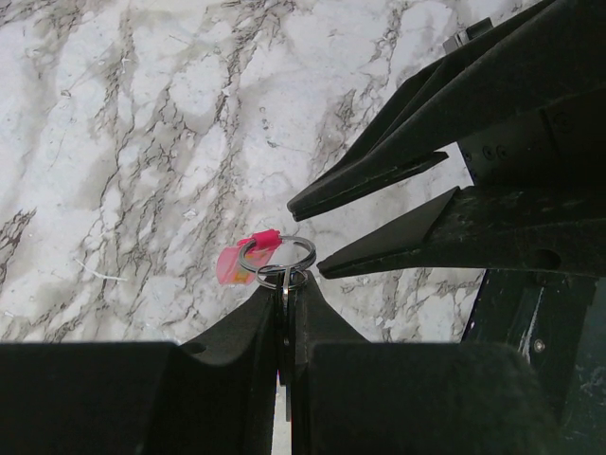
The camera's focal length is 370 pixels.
depth at point <530, 276>: 386 mm
point <420, 272> observed depth: 356 mm
lens-to-point <38, 103> distance: 302 mm
point <566, 371> range from camera: 370 mm
point <428, 45> depth value: 420 mm
point <87, 60> range from camera: 319 mm
point <242, 311> depth (from camera): 98 mm
point <420, 272> to point <38, 103> dist: 364 mm
